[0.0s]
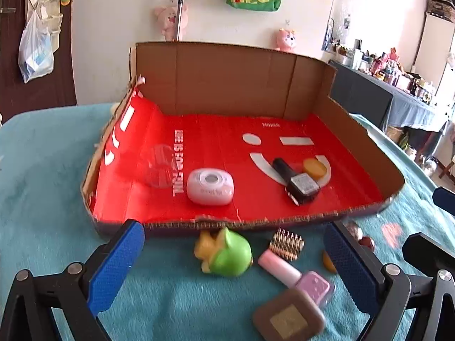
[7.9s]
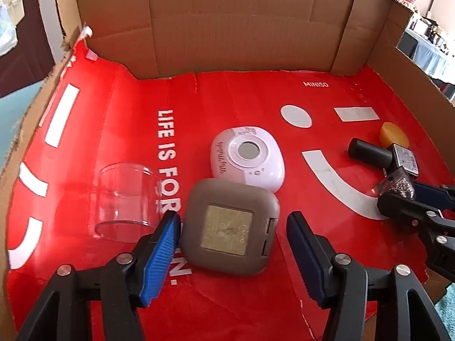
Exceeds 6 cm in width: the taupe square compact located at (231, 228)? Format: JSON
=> {"answer": false}
